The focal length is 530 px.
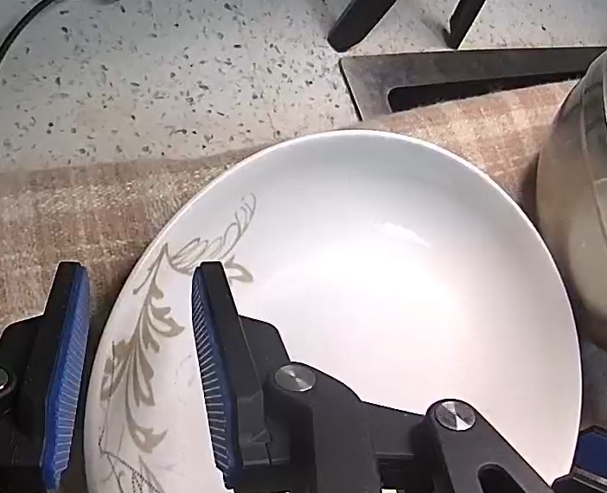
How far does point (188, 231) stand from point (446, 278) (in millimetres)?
105

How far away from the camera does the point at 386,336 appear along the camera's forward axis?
19.0cm

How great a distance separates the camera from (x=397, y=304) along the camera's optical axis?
0.636ft

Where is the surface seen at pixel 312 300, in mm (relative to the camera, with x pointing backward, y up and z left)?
(-181, -18, -4)

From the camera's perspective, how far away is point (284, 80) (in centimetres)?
23.8

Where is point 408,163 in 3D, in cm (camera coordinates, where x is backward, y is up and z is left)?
(-18.3, 2.7, -3.7)

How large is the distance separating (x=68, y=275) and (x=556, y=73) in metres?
0.352

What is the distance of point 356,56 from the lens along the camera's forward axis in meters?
0.260

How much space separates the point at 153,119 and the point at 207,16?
0.063 metres

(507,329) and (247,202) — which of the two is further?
(507,329)

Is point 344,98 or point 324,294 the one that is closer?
point 324,294

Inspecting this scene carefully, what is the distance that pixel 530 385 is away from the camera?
0.196 meters

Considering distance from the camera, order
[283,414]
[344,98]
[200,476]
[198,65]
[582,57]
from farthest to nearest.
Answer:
[582,57]
[344,98]
[198,65]
[200,476]
[283,414]

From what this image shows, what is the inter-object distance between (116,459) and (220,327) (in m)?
0.058

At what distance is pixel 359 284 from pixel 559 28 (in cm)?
31.1

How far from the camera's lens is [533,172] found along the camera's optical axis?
25.2 centimetres

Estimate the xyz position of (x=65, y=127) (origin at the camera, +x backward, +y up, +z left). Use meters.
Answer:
(-0.189, 0.046, 0.092)

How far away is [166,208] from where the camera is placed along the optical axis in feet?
0.541

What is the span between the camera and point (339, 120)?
0.244 metres

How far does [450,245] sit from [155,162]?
0.114m

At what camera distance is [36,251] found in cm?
14.4

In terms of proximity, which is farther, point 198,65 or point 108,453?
point 198,65

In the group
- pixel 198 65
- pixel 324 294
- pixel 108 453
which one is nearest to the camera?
pixel 108 453
